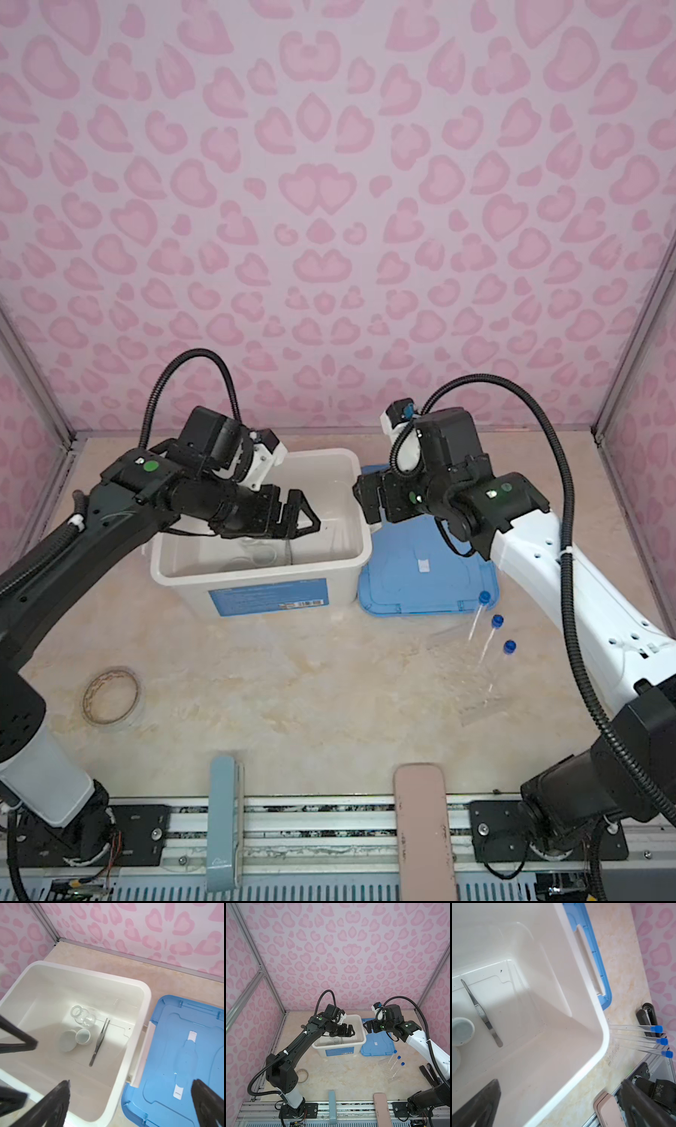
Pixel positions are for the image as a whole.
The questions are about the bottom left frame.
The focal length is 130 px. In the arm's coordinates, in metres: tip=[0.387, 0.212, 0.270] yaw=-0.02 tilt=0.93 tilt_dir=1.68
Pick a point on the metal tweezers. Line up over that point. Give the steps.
Metal tweezers: pixel (100, 1041)
Where the gripper would land: (140, 1084)
Gap right in the picture ≈ -0.131 m
Gap up in the picture ≈ 0.104 m
Picture right, in the arm's axes = (cos(yaw), sin(yaw)) = (cos(-0.02), sin(-0.02)) = (1.000, -0.020)
Picture up, in the arm's axes = (-sin(yaw), cos(yaw)) = (0.020, 1.000)
Move = gap right * picture right + gap up * picture up = -0.131 * (1.000, -0.020) + 0.104 * (0.020, 1.000) = (-0.129, 0.107) m
New position = tip + move = (0.387, 0.212) + (-0.129, 0.107) = (0.258, 0.319) m
Length of the move = sqrt((-0.129)^2 + 0.107^2) = 0.168 m
Lined up already (within 0.02 m)? 0.168 >= 0.02, so no
